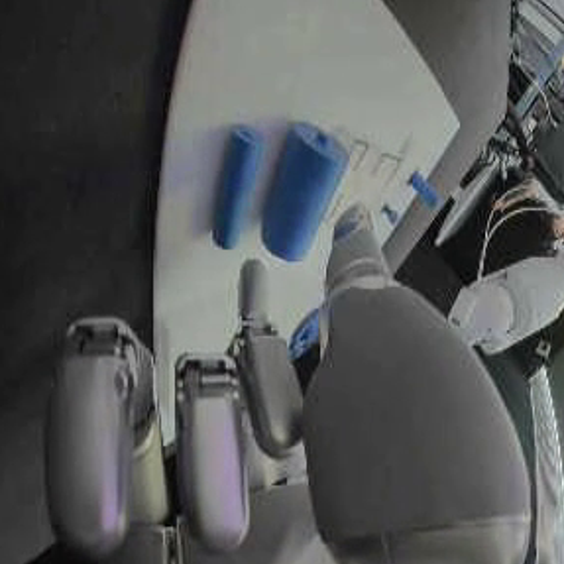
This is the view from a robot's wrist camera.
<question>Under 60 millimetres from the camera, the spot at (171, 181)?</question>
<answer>No.</answer>
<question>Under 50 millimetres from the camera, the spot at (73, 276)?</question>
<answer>No.</answer>
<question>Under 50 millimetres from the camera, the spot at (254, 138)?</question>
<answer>No.</answer>
